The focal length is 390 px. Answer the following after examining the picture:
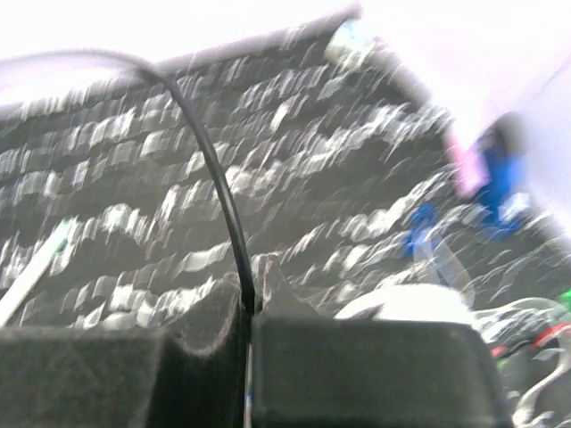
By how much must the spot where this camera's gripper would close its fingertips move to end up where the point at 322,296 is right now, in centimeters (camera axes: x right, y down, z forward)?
(5.2, 7.2, 28.1)

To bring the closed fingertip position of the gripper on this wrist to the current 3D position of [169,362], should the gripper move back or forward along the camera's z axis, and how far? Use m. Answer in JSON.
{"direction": "back", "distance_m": 0.112}

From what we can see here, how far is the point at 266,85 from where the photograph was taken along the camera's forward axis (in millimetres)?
604

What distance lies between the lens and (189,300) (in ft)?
1.373

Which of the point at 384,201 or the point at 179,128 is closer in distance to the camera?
the point at 384,201

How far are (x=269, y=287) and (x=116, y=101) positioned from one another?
0.556 m

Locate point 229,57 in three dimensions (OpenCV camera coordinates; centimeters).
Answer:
(-9.2, -25.6, 63.3)

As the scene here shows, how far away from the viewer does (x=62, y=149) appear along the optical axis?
51.6 cm

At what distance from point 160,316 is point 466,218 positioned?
1.273ft

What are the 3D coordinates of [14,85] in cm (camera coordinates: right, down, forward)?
(-40.0, -19.1, 55.8)

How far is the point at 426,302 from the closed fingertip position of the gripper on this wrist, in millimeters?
261

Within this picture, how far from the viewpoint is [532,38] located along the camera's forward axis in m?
0.479

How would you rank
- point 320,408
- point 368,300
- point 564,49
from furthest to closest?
point 564,49
point 368,300
point 320,408

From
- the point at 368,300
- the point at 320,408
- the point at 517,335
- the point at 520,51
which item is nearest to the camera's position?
the point at 320,408

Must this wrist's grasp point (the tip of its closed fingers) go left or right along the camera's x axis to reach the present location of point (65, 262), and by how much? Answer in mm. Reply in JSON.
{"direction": "left", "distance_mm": 239}

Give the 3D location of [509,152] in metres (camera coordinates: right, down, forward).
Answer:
(0.284, -0.078, 0.493)

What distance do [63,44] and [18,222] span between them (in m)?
0.275

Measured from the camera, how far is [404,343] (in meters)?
0.033

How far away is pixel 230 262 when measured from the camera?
44.5cm

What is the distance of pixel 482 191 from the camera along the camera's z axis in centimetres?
51.9

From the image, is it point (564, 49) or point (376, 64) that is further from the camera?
point (376, 64)

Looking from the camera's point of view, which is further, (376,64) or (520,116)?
(376,64)

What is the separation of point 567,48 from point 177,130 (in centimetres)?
49.2

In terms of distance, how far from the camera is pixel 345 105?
1.936 feet

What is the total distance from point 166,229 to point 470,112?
1.537 feet

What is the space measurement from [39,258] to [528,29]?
0.641 m

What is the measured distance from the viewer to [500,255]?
0.471 metres
